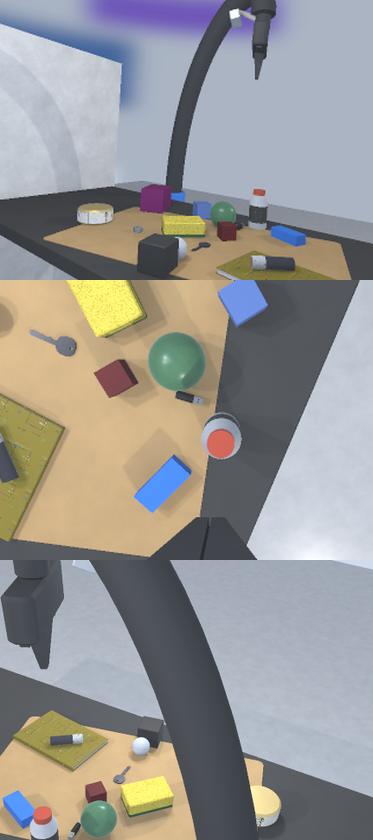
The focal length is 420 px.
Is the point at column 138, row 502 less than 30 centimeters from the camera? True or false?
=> False.
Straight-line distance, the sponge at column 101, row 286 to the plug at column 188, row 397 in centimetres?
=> Around 15.5 centimeters.
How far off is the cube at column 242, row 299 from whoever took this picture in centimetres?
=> Around 48.3 centimeters.
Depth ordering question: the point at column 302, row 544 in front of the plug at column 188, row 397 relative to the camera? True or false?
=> False.
